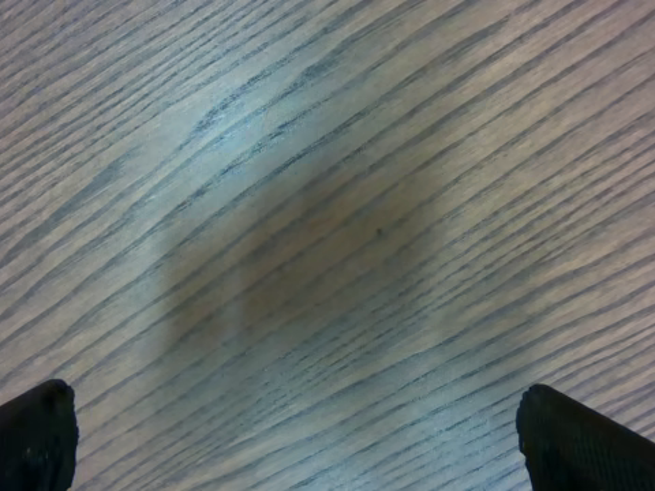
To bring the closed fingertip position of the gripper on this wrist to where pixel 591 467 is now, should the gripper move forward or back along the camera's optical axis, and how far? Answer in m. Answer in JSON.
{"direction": "back", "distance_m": 0.020}

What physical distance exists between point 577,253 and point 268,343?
0.410 ft

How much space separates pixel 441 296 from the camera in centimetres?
17.4

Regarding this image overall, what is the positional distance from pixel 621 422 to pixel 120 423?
0.207m

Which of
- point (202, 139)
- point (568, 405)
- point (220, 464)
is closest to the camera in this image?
point (568, 405)

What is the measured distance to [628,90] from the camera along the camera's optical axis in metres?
0.165

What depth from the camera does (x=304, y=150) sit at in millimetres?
162

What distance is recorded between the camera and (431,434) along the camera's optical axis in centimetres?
18.4

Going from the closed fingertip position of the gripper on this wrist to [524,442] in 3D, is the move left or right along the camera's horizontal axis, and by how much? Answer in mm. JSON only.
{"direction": "right", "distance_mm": 46}

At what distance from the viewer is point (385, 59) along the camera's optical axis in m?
0.158

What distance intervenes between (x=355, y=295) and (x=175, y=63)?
0.353 feet

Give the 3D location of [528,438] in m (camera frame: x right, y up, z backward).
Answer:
(0.042, -0.040, -0.094)

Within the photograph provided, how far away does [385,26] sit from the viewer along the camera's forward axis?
156 mm

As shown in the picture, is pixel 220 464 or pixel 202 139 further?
pixel 220 464

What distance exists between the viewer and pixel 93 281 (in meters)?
0.166

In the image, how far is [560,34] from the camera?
0.160 metres

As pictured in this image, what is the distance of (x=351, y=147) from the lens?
16.3cm

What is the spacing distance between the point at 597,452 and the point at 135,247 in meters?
0.151

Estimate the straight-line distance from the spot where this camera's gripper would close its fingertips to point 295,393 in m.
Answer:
0.087

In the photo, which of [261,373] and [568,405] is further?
[261,373]

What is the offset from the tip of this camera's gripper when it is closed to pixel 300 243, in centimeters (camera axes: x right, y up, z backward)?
(-0.6, 3.5, -7.3)

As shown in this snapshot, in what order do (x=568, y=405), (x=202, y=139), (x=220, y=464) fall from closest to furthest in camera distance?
1. (x=568, y=405)
2. (x=202, y=139)
3. (x=220, y=464)

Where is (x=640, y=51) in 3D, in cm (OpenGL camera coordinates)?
(11.3, 7.0, -16.3)

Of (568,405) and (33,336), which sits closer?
(568,405)

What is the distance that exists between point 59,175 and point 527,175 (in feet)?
0.571

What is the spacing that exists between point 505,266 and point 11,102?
0.634 ft

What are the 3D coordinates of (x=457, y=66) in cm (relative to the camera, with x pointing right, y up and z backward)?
(4.7, 6.4, -16.0)
